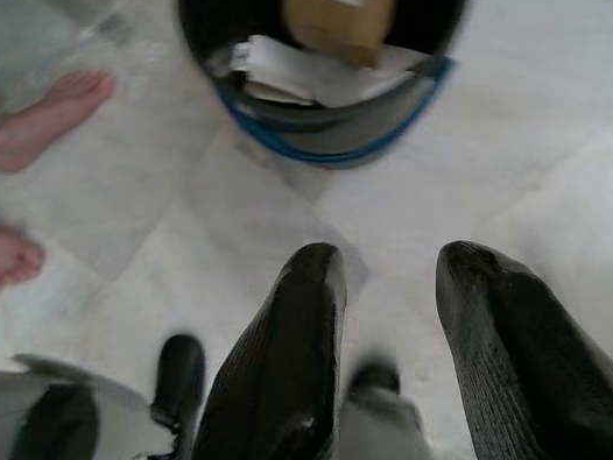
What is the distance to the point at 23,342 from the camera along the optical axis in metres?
0.755

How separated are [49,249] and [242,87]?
0.426 metres

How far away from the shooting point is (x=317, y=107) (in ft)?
1.874

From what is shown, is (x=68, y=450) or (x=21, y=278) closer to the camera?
(x=68, y=450)

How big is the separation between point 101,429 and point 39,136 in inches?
21.39

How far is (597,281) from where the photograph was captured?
2.190ft

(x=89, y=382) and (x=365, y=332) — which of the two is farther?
(x=365, y=332)

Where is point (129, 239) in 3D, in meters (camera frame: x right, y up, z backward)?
(-0.275, -0.014, -0.745)

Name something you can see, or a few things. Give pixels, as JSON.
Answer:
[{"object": "bin", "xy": [328, 135]}]

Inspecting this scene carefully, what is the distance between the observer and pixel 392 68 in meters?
0.539

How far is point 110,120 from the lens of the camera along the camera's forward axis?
2.577 feet

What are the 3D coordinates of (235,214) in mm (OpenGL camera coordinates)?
(-108, 24, -727)

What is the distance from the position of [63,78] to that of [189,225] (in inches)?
13.67

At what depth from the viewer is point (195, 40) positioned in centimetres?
51.0

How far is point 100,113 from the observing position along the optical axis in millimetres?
792

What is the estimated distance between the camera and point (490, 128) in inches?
27.38

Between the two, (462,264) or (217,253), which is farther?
(217,253)

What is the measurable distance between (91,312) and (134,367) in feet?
0.357
